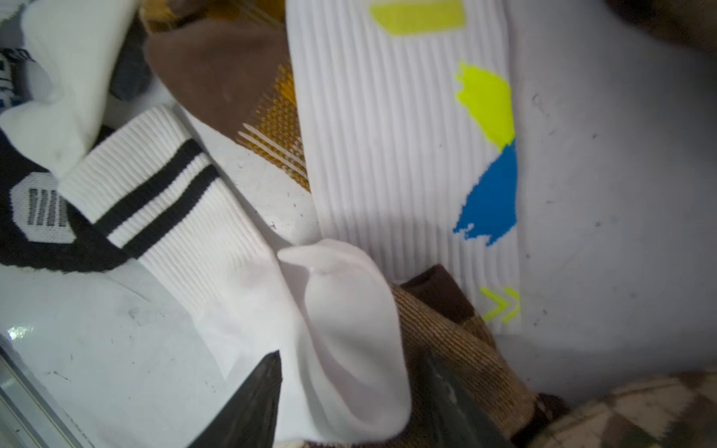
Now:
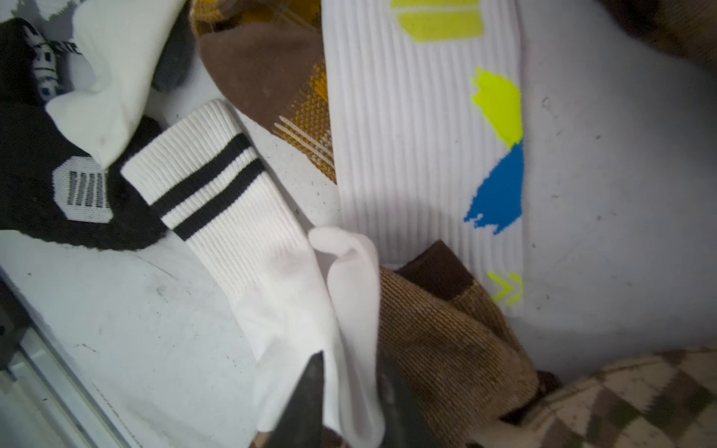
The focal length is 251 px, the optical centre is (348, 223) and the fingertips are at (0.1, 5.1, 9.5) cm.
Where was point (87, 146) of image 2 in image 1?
[43, 161]
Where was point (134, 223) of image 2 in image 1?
[97, 243]
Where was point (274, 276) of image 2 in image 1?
[235, 289]
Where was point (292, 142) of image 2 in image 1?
[260, 152]
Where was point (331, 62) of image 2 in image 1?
[297, 61]
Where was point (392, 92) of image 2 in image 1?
[367, 93]
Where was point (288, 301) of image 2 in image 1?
[252, 314]
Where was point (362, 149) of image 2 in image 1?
[336, 158]
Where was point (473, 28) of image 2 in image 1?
[455, 18]
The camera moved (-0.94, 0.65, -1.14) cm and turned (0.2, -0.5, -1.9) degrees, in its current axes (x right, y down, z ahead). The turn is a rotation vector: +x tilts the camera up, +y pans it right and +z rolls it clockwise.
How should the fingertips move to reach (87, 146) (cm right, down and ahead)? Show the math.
Same point in image 1: (43, 161)
Lens distortion: small
Corrected for the turn = (43, 161) rotated by (-0.2, 0.5, 1.9) degrees = (51, 153)
Disparity in x = 51 - 87 = -36 px
Pixels from centre = 51 - 348 = -297 px
Depth = (focal length · move right - pixels from centre · move ahead) / disparity = (251 · (-0.94) - (-297) · (-1.14)) / (-36) = (-235.94 - 338.58) / (-36) = -574.52 / (-36) = 16.0 cm
Right of the camera ≈ -16.7 cm
Down from the camera ≈ -4.6 cm
Offset = (right, down, depth) - fingertips = (-16.7, -4.6, 16.0) - (0.1, 5.1, 9.5) = (-16.8, -9.7, 6.5) cm
Would closing now pinch that exact spot? no
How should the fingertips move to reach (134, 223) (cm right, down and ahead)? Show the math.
Same point in image 1: (97, 243)
Lens distortion: small
Corrected for the turn = (97, 243) rotated by (-0.2, 0.5, 1.9) degrees = (101, 235)
Disparity in x = 101 - 134 = -33 px
Pixels from centre = 101 - 348 = -247 px
Depth = (focal length · move right - pixels from centre · move ahead) / disparity = (251 · (-0.94) - (-247) · (-1.14)) / (-33) = (-235.94 - 281.58) / (-33) = -517.52 / (-33) = 15.7 cm
Right of the camera = (x - centre x) · depth / focal length = (134 - 348) · 15.7 / 251 = -13.4 cm
Down from the camera = (y - centre y) · depth / focal length = (223 - 223) · 15.7 / 251 = 0.0 cm
Offset = (right, down, depth) - fingertips = (-13.4, 0.0, 15.7) - (0.1, 5.1, 9.5) = (-13.5, -5.1, 6.2) cm
Would closing now pinch that exact spot? no
